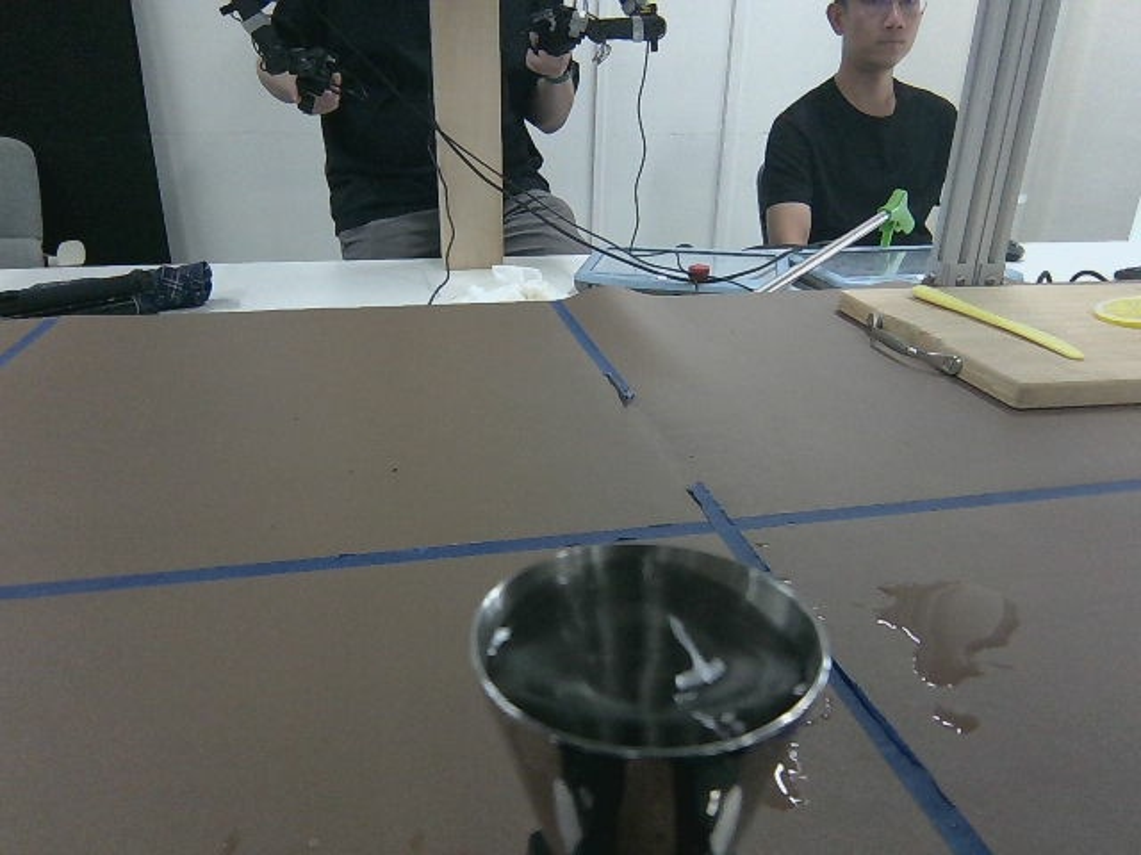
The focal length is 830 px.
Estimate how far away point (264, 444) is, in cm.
45.0
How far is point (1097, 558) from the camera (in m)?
0.355
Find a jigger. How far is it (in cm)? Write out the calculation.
Location: (651, 675)
Endpoints: (491, 700), (815, 700)
Apparent span = 815 − 491 = 324 px
Real span ≈ 5.8 cm
Distance = focal length × real span / apparent span = 830 × 5.8 / 324 = 14.9 cm
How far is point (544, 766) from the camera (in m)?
0.146
